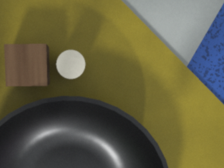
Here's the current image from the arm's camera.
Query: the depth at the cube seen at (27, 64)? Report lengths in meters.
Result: 0.192 meters or so.
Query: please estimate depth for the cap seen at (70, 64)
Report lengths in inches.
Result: Around 7.6 inches.
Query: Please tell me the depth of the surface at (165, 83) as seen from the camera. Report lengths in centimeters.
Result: Approximately 23.4 centimeters.
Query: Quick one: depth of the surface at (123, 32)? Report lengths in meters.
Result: It's roughly 0.227 meters from the lens.
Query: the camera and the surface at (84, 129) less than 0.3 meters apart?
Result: yep
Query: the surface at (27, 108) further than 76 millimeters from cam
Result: yep
